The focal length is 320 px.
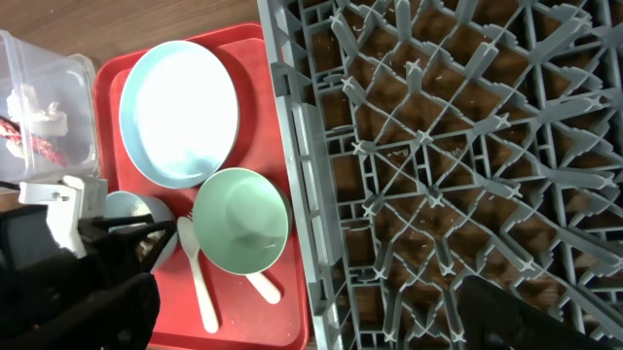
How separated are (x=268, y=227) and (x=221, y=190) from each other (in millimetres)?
72

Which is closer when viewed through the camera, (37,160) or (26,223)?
(37,160)

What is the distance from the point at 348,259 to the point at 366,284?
1.30 inches

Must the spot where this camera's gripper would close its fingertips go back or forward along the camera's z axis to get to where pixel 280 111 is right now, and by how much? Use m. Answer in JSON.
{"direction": "forward", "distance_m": 0.173}

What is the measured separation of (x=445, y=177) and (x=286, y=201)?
16.2 centimetres

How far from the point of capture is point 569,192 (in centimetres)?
28.1

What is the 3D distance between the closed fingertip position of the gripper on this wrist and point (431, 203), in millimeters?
250

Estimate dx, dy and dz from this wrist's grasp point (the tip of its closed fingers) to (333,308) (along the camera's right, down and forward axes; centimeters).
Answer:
(2.4, 9.2, 20.1)

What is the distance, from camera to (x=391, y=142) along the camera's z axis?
1.077 ft

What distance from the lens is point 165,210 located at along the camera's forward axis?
414 mm

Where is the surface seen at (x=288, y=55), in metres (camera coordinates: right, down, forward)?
(-0.018, -0.108, 0.288)

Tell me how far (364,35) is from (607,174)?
0.233 metres

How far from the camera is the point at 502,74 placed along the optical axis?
0.974 ft

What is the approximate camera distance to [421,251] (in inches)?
13.09

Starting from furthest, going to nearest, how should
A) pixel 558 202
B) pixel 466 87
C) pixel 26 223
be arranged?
pixel 26 223
pixel 466 87
pixel 558 202

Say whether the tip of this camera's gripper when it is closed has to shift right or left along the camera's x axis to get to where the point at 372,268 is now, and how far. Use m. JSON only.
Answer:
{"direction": "right", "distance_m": 0.068}

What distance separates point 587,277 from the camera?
0.272 metres

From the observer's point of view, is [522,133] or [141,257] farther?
[141,257]

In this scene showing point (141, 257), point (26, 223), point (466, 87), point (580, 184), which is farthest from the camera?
point (26, 223)

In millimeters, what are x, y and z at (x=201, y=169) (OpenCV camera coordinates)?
(-138, -6, 408)

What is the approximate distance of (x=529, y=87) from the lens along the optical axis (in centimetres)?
28.7

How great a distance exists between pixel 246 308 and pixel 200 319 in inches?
3.06

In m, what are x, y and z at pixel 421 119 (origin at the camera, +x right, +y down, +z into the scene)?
(0.115, -0.056, 0.320)

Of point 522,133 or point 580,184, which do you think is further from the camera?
point 522,133

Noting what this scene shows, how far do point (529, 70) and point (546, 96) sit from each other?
0.029m

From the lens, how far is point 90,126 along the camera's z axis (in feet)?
1.534

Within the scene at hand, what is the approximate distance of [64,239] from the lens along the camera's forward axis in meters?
0.293
